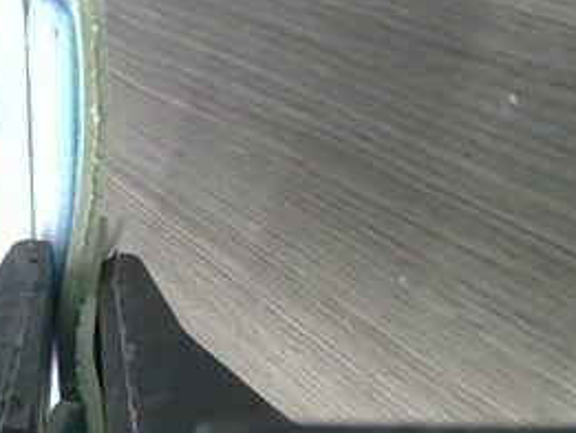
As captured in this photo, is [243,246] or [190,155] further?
[190,155]

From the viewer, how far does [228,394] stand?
0.090m

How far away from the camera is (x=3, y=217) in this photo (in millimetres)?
171

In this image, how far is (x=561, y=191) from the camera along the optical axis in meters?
0.226

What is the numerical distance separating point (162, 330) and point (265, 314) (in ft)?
0.594

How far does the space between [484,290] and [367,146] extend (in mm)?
50

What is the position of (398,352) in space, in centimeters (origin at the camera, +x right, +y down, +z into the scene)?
(2.6, 3.4, 25.4)

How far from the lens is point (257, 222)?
0.958ft

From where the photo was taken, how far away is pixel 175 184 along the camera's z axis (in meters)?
0.320

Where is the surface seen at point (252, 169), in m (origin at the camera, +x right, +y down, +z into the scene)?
(-0.012, -0.015, 0.294)

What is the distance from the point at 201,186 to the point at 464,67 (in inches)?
3.93

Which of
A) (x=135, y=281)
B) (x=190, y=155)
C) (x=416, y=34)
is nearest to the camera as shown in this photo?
(x=135, y=281)

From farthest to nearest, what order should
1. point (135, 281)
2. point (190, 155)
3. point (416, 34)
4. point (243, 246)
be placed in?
point (190, 155) → point (243, 246) → point (416, 34) → point (135, 281)

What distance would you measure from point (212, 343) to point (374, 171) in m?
0.080

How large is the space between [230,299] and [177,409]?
21.5cm

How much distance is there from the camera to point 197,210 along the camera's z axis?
12.28 inches

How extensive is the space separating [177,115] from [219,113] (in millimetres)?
21

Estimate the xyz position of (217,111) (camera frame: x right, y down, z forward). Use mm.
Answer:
(-24, -34, 308)

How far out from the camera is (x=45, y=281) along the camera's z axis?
12.2 cm

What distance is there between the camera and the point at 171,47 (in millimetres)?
326

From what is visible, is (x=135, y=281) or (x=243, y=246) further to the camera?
(x=243, y=246)

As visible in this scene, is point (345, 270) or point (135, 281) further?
point (345, 270)

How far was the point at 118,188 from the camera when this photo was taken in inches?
13.49
